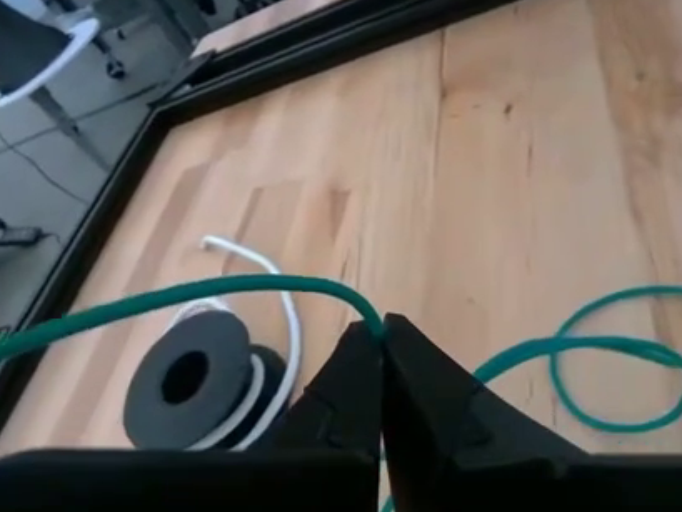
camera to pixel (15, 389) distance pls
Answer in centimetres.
Roughly 34.3 cm.
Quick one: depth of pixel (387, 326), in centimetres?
The depth is 10.0 cm.
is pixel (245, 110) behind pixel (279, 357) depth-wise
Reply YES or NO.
YES
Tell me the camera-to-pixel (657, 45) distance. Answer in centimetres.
Around 27.1 cm.
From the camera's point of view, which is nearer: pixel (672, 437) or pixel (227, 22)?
Pixel (672, 437) is in front.
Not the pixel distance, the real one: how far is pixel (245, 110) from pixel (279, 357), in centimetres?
That's roughly 26.2 cm.
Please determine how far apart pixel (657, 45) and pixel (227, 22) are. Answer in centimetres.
It's about 275.9 cm.
